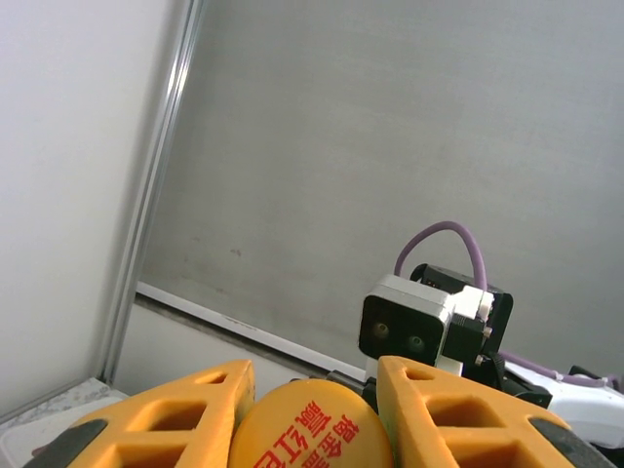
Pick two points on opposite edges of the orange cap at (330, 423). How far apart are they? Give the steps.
True span ≈ 2.6 cm
Edges: (242, 423), (380, 423)
Span in the image = 380 - 242 = 138 px
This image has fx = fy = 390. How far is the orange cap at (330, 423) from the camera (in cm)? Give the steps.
Distance from the camera = focal length * true span / span in the image = 390 * 2.6 / 138 = 7.3 cm
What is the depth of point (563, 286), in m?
0.718
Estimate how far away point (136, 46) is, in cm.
78.5
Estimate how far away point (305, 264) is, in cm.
84.5
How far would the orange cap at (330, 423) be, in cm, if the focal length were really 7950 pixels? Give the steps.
Distance from the camera = focal length * true span / span in the image = 7950 * 2.6 / 138 = 149.8 cm
